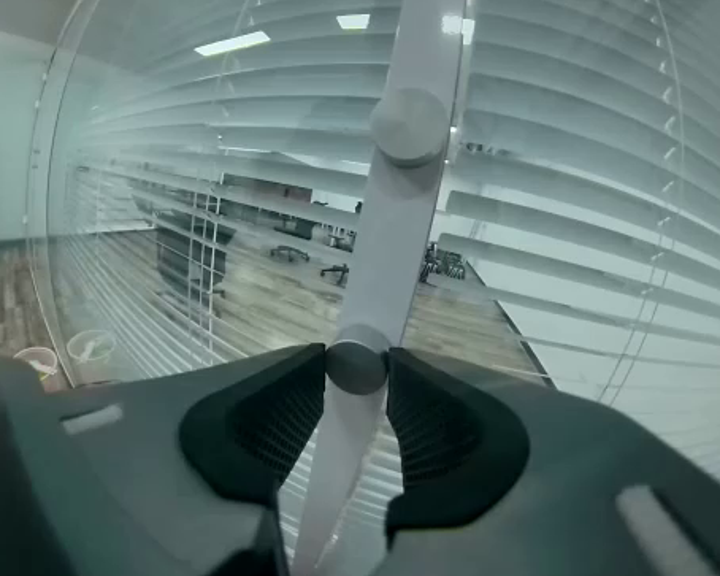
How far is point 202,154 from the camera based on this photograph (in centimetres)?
16.4

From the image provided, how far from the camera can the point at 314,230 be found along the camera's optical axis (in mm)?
150

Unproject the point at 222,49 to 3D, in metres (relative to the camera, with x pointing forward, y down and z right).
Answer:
(0.127, -0.199, -0.124)

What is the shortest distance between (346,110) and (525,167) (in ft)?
0.36

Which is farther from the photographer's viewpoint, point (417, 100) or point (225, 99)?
point (225, 99)

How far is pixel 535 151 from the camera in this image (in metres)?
0.10

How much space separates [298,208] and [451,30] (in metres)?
0.14

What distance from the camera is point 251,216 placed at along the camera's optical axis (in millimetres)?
163

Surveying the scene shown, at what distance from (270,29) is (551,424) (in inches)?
10.33

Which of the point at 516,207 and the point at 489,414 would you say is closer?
the point at 489,414

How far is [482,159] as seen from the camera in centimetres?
10.6

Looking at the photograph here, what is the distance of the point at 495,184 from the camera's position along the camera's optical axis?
0.355 feet

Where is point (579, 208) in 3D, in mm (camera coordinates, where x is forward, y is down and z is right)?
(97, -37, 119)

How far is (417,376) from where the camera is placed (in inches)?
3.24

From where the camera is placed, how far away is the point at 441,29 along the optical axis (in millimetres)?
74

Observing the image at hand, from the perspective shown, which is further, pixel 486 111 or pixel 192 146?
pixel 192 146

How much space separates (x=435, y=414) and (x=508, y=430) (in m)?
0.03

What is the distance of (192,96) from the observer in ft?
0.49

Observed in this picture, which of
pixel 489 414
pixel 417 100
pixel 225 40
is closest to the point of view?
pixel 489 414

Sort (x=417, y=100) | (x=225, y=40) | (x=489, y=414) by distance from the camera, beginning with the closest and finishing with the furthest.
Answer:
(x=489, y=414) → (x=417, y=100) → (x=225, y=40)

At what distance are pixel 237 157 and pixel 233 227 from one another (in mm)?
55

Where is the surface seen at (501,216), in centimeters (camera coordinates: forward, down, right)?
(11.2, -3.6, 7.6)

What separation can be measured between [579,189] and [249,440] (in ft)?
0.58
